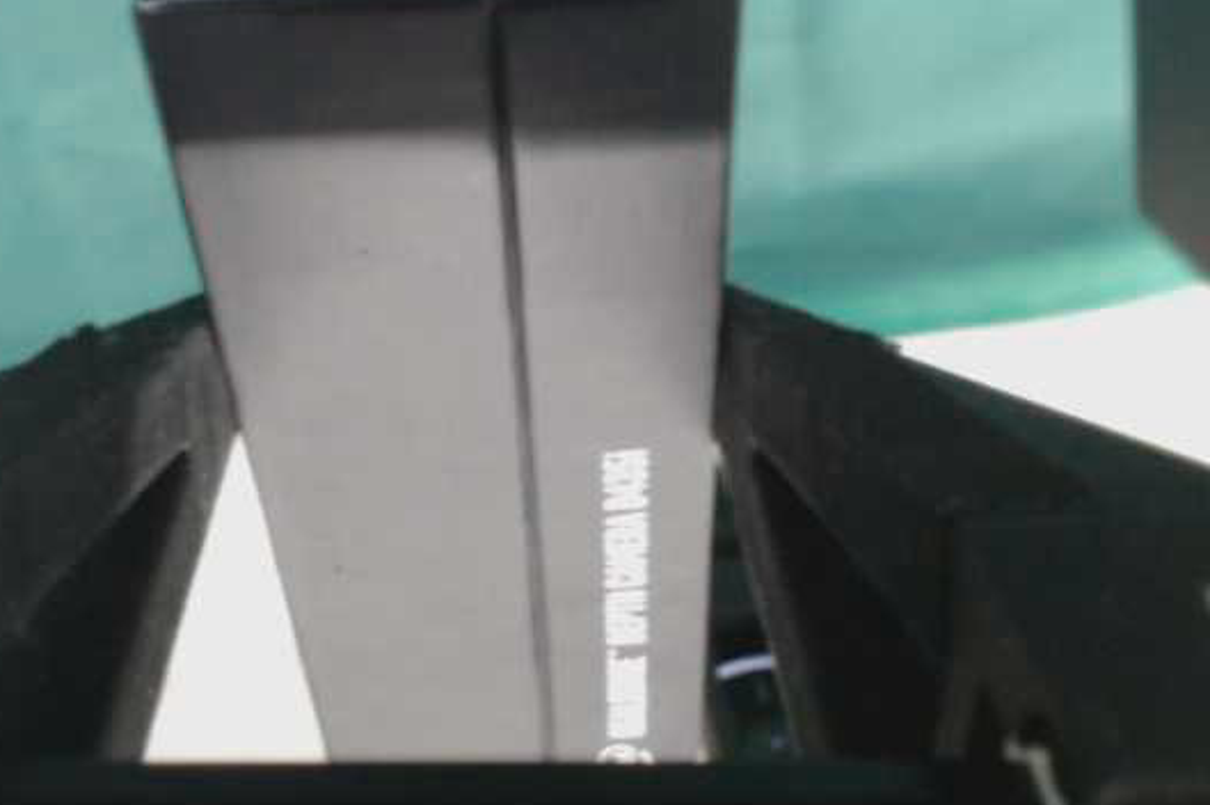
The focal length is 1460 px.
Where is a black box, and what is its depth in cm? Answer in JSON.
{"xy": [440, 3], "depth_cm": 11.4}
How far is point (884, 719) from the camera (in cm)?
12.2
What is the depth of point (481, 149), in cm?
12.5
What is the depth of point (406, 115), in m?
0.123
